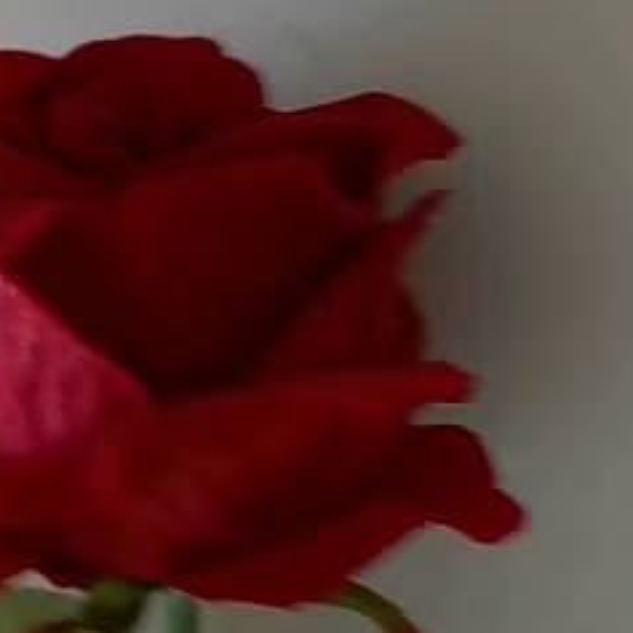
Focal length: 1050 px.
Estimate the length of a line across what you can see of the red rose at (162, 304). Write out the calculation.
True size: about 6.5 cm
Endpoints: (162, 41), (162, 583)
Apparent size = 583 - 41 = 542 px
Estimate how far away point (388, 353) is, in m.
0.125
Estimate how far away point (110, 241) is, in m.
0.107
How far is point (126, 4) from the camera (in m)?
0.162
